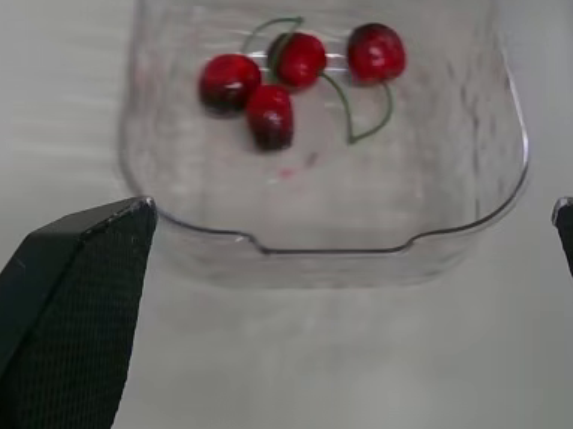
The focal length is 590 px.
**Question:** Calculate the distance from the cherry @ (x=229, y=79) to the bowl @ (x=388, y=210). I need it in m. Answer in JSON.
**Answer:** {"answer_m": 0.098}

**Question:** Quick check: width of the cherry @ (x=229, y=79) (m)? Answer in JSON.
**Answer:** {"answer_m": 0.029}

